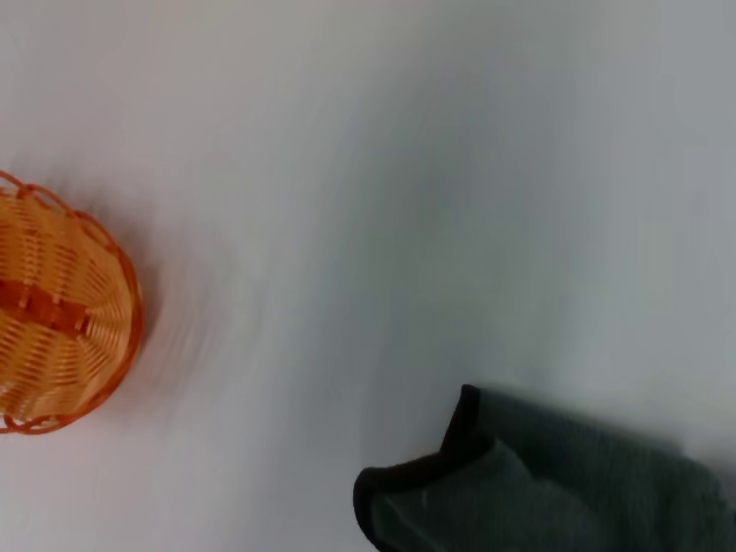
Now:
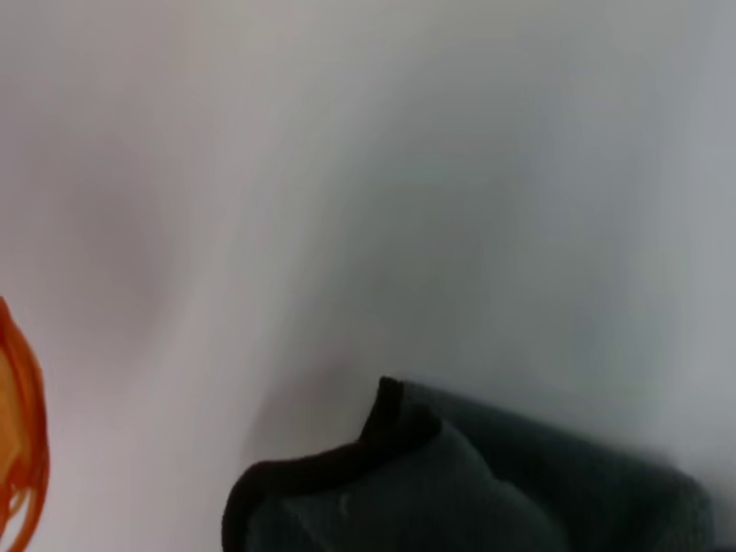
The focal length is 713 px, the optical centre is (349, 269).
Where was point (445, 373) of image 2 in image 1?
[509, 378]
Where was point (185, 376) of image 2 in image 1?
[309, 391]
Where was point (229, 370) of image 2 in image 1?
[343, 385]
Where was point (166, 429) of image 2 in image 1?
[298, 432]
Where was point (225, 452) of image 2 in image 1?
[345, 447]
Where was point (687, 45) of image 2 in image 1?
[683, 115]
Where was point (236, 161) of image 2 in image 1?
[336, 224]
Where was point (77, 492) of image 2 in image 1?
[234, 483]
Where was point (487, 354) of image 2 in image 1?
[540, 363]
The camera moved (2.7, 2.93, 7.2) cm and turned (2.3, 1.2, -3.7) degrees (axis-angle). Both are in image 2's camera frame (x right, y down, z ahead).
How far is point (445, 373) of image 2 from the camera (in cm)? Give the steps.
Match in image 1: (509, 378)
Lens distortion: small
Without the rotation = (509, 378) rotated by (-2.3, -1.2, 3.7) degrees = (486, 417)
Disparity in y = 417 - 373 = 44 px
Pixels from centre = 417 - 269 = 148 px
Depth = (focal length · move down - pixels from centre · move ahead) / disparity = (713 · 2.93 - 148 · 7.2) / 44 = (2089.09 - 1065.6) / 44 = 1023.49 / 44 = 23.3 cm
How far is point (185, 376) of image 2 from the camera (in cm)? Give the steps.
Match in image 1: (309, 391)
Lens distortion: small
Without the rotation = (309, 391) rotated by (-2.3, -1.2, 3.7) degrees = (285, 418)
Disparity in x = 285 - 185 = 100 px
Pixels from centre = 285 - 349 = -64 px
Depth = (focal length · move right - pixels from centre · move ahead) / disparity = (713 · 2.7 - (-64) · 7.2) / 100 = (1925.1 - (-460.8)) / 100 = 2385.9 / 100 = 23.9 cm
